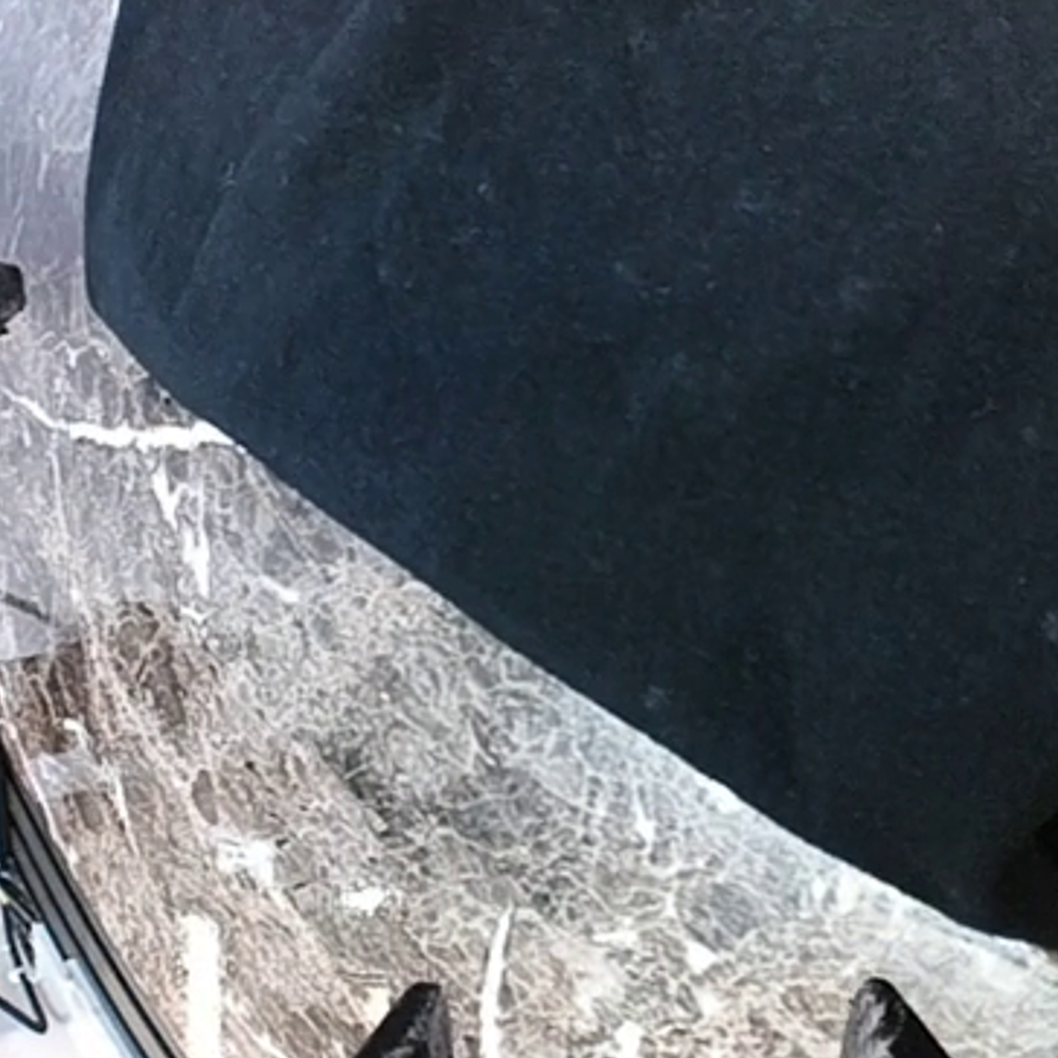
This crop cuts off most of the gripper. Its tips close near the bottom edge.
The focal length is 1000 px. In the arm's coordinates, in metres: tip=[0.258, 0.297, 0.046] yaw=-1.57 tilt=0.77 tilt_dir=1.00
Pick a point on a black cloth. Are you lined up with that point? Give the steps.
Black cloth: at (792, 251)
Where the gripper would land if lowered vertically: (828, 908)
Error right in the image ≈ 0.003 m
Error up in the image ≈ 0.079 m
Image right, in the arm's axes = (cos(yaw), sin(yaw)) = (cos(-1.57), sin(-1.57)) = (0.001, -1.000)
Image up, in the arm's axes = (-sin(yaw), cos(yaw)) = (1.000, 0.001)
Move = error right · image right + error up · image up = 0.003 · (0.001, -1.000) + 0.079 · (1.000, 0.001) = (0.079, -0.003) m
Goal = tip + move = (0.258, 0.297) + (0.079, -0.003) = (0.337, 0.294) m
Length of the move = √(0.079² + (-0.003)²) = 0.079 m
Lined up (within 0.02 m)? 0.079 ≥ 0.02, so no
